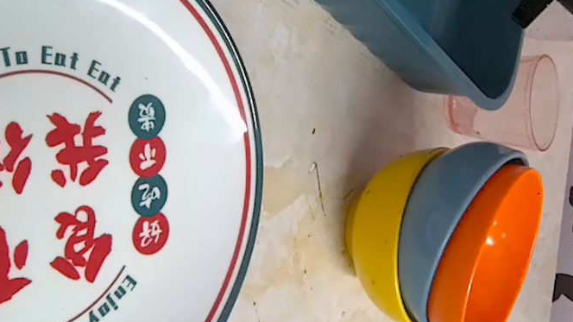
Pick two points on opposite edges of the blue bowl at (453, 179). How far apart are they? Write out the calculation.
Physical size: about 9.5 cm
Edge pixels: (401, 293), (487, 142)
Size in the image = sqrt((487 - 401)^2 + (293 - 142)^2) = 174 px
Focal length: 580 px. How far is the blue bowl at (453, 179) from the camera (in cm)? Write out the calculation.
Depth = focal length * physical size / size in the image = 580 * 9.5 / 174 = 31.7 cm
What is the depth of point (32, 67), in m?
0.217
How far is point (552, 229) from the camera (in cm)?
75.4
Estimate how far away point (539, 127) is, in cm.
46.2
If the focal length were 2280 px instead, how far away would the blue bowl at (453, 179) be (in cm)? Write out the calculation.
Depth = focal length * physical size / size in the image = 2280 * 9.5 / 174 = 124.5 cm
